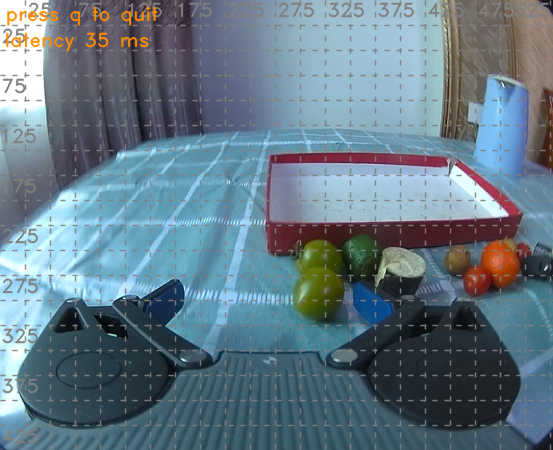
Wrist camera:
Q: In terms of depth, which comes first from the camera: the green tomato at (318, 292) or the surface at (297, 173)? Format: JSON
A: {"value": "green tomato at (318, 292)"}
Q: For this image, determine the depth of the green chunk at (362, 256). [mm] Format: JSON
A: {"value_mm": 183}
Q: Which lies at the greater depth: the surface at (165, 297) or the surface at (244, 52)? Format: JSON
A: {"value": "surface at (244, 52)"}
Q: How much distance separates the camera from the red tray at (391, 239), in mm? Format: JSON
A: {"value_mm": 213}
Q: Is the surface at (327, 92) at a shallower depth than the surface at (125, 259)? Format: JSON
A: {"value": false}
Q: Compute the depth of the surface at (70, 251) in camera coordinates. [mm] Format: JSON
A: {"value_mm": 236}
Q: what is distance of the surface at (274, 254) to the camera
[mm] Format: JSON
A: {"value_mm": 226}
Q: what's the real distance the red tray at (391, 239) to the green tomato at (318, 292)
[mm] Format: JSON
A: {"value_mm": 102}
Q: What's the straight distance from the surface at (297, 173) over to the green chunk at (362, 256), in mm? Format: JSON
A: {"value_mm": 217}
